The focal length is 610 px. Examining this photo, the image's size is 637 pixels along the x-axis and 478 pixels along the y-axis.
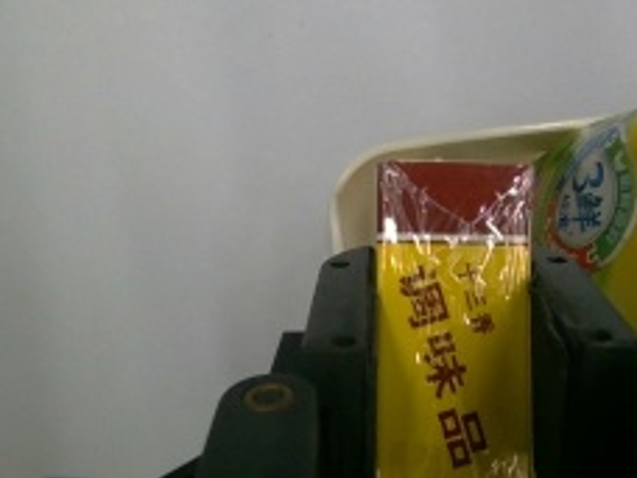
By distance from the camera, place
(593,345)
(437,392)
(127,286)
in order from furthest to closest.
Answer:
(127,286)
(437,392)
(593,345)

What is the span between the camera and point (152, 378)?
255mm

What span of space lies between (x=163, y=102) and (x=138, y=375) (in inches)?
4.40

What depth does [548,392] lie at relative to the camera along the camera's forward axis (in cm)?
7.9

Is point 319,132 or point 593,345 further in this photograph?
point 319,132

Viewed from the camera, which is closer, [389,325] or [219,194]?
[389,325]

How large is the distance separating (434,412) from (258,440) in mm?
35

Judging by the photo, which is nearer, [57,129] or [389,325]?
[389,325]

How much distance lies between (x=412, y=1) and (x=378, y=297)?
203 millimetres

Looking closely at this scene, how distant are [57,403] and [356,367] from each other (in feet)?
0.709

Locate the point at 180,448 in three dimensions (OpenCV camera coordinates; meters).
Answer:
(-0.056, 0.086, 0.254)

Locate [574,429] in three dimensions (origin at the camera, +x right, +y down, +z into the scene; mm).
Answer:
(32, 24, 72)

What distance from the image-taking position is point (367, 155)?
205 mm

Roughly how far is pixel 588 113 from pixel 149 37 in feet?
0.620

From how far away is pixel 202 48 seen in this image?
0.258 m

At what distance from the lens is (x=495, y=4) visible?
0.260 metres

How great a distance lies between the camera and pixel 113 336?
0.255m

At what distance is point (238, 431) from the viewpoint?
0.213 feet

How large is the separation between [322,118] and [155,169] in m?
0.071

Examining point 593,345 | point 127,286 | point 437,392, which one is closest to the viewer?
point 593,345

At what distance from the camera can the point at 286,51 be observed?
258mm

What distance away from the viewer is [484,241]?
9.2 centimetres

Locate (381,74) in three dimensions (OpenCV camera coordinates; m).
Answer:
(0.027, -0.070, 0.258)
